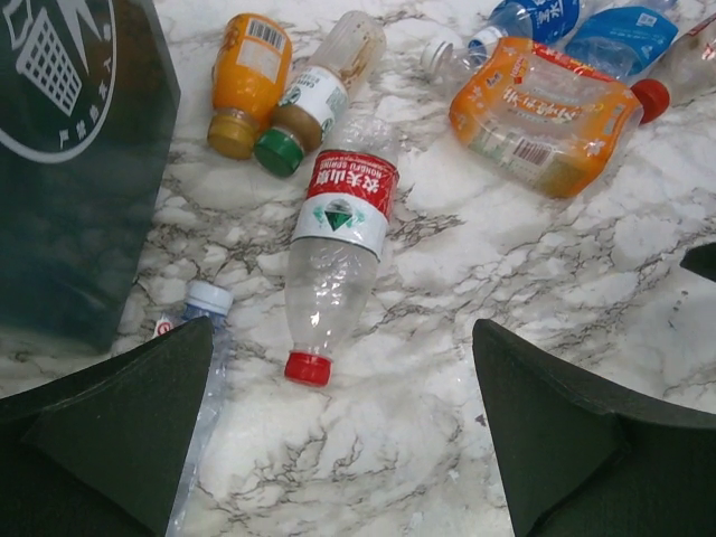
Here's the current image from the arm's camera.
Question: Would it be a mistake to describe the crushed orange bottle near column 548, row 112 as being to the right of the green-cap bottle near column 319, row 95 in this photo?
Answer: No.

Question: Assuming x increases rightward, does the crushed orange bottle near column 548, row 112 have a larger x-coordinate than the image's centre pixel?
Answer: Yes.

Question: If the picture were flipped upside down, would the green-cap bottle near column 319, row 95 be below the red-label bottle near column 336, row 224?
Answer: Yes.

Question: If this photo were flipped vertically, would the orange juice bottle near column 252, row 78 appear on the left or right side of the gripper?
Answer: Left.

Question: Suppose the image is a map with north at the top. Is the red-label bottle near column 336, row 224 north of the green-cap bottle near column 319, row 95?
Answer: No.

